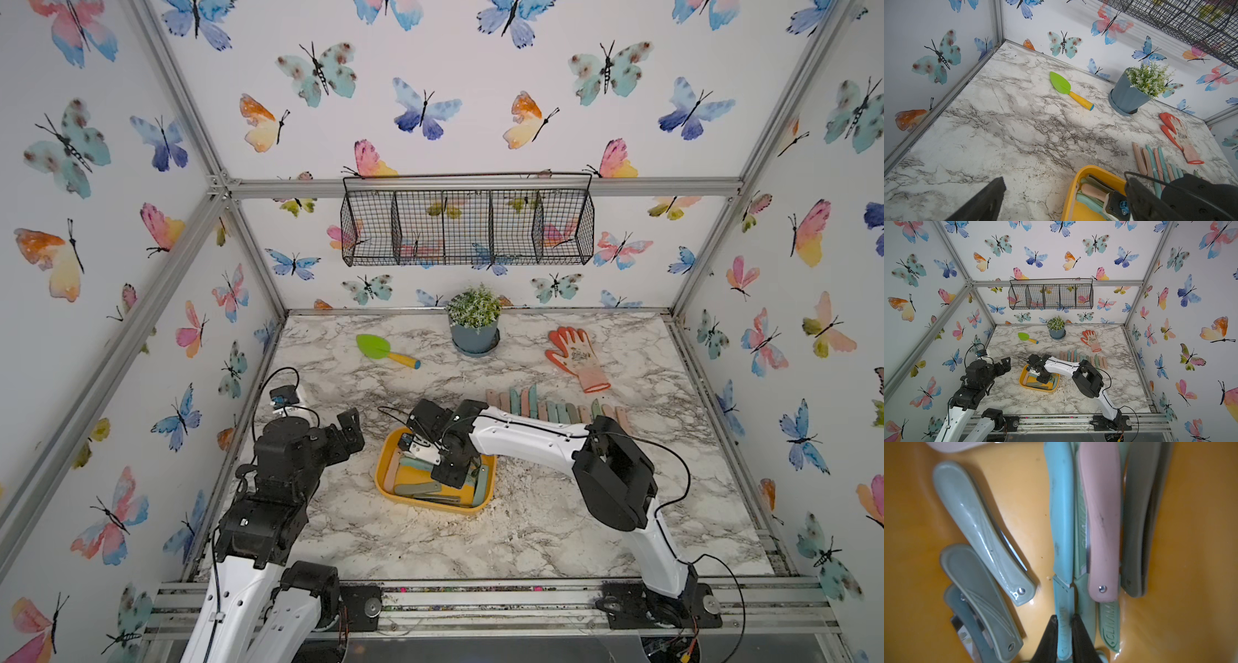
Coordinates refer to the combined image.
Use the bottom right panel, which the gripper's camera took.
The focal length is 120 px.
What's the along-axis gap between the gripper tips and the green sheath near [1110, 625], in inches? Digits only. 0.3
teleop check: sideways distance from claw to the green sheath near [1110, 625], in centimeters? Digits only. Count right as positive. 4.2
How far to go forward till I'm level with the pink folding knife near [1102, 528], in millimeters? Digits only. 6
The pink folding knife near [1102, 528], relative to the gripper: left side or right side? right
